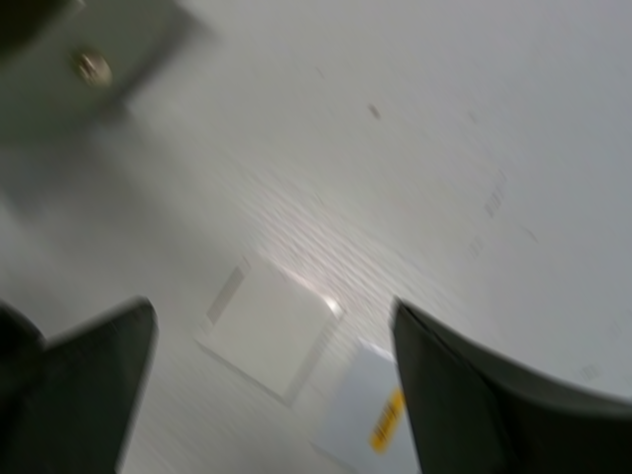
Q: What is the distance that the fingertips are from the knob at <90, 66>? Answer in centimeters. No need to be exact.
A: 25 cm
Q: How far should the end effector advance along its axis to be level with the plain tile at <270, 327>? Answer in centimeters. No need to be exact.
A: 8 cm
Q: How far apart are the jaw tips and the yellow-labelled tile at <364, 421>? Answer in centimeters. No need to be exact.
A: 17 cm
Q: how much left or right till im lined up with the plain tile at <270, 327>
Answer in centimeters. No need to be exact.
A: 1 cm to the left
